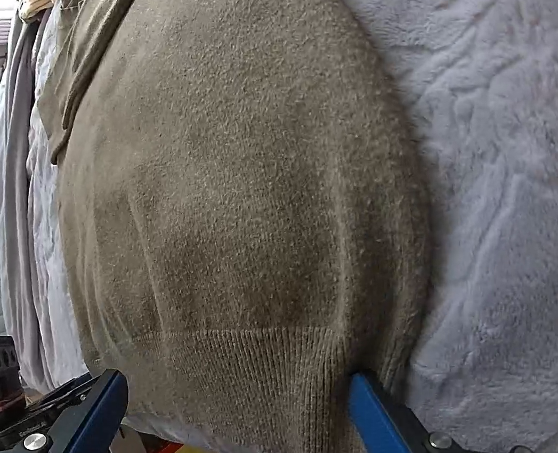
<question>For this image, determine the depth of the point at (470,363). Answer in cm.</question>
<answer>About 8.2cm.</answer>
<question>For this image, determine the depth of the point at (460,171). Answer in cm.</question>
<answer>About 8.4cm.</answer>
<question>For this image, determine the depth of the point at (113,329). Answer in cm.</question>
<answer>About 22.2cm.</answer>
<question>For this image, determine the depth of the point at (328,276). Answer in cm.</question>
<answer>About 11.5cm.</answer>
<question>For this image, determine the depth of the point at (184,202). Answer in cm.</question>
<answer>About 15.6cm.</answer>
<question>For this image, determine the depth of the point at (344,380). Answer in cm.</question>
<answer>About 10.7cm.</answer>
